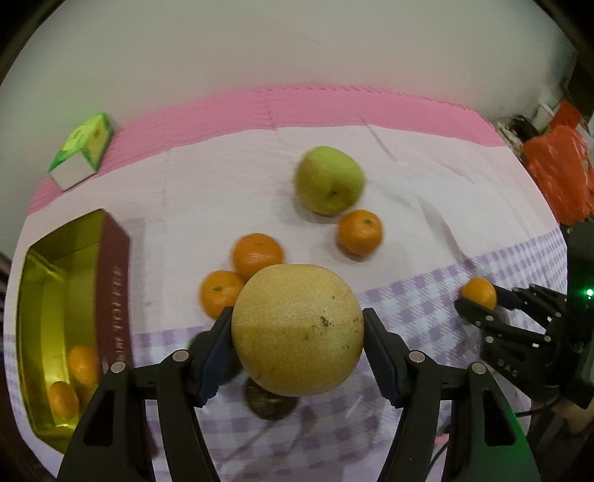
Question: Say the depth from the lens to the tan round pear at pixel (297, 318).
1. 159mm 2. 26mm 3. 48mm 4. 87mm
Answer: 4

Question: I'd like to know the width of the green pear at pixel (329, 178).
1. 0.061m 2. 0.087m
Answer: 1

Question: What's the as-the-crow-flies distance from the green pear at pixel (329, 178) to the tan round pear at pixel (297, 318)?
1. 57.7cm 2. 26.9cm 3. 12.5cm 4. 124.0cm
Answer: 3

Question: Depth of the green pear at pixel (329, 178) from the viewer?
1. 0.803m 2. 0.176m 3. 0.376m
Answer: 2

